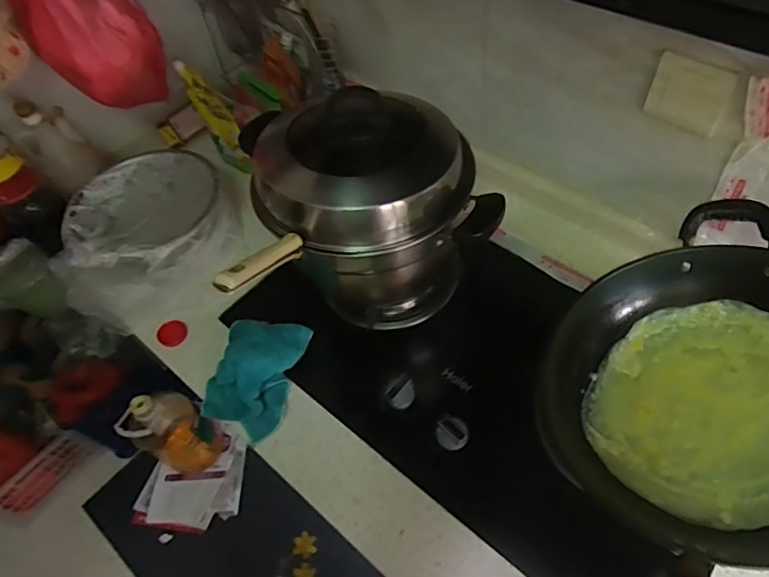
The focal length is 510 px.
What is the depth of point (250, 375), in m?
0.693
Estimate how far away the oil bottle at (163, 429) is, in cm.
139.8
